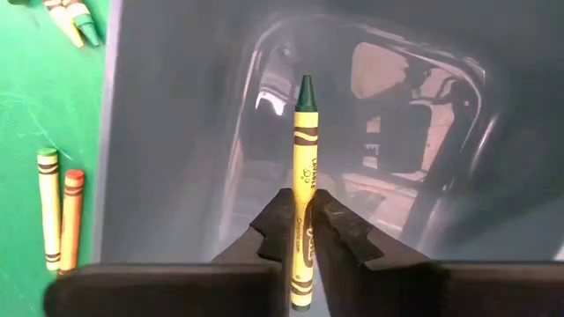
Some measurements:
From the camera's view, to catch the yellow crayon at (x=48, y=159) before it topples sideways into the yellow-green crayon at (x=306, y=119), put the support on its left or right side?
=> right
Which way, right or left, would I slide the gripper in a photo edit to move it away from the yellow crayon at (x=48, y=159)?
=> right
